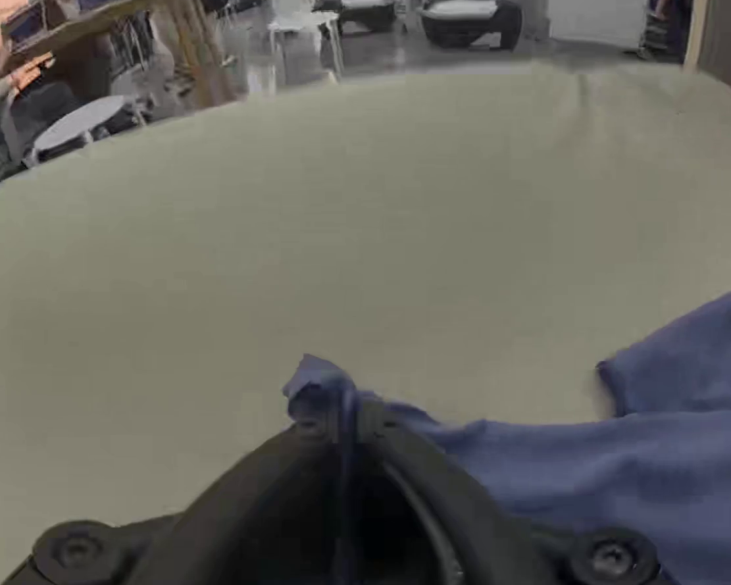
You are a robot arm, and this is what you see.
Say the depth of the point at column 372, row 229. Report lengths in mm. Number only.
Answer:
304
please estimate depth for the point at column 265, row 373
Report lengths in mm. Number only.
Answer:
225
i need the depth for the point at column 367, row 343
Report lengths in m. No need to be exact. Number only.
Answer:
0.23
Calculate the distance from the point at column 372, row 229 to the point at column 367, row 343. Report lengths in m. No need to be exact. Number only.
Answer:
0.11
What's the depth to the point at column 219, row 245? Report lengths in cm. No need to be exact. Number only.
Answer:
31
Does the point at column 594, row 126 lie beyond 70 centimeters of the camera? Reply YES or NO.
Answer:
NO
